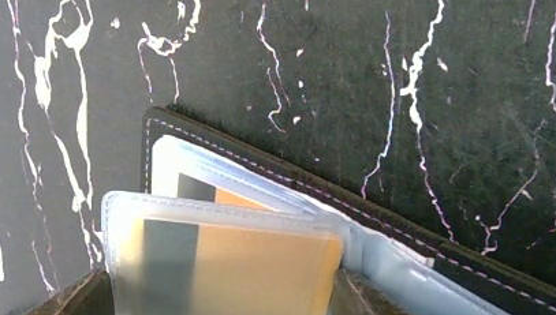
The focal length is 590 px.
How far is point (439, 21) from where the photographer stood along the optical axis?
12.3 centimetres

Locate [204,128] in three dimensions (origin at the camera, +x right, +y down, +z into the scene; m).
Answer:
(-0.022, -0.008, 0.175)

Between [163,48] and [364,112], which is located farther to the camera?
[163,48]

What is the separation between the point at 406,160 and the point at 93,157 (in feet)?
0.424

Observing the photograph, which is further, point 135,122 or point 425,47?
point 135,122

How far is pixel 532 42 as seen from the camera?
4.43 inches

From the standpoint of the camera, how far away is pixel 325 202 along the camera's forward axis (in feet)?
0.489

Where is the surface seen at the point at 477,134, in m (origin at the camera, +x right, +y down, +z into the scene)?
(0.040, -0.004, 0.123)

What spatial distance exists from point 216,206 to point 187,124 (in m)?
0.044

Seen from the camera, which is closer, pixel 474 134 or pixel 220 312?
pixel 474 134

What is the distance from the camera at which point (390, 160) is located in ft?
0.451

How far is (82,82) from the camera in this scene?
0.212 metres

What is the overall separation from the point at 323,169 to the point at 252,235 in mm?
26

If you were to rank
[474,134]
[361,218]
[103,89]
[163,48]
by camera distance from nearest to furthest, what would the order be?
[474,134] → [361,218] → [163,48] → [103,89]

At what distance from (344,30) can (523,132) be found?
4.5cm

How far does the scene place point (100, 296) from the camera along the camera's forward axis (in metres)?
0.126

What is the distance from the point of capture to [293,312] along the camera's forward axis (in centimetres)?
14.8

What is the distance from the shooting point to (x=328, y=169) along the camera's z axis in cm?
14.9

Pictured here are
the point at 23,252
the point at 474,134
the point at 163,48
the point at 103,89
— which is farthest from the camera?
the point at 23,252

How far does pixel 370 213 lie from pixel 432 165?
0.020m

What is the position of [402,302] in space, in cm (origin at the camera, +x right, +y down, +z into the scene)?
(2.9, 3.4, 13.8)

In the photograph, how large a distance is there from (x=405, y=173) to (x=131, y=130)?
10.2cm

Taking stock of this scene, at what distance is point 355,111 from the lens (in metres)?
0.140
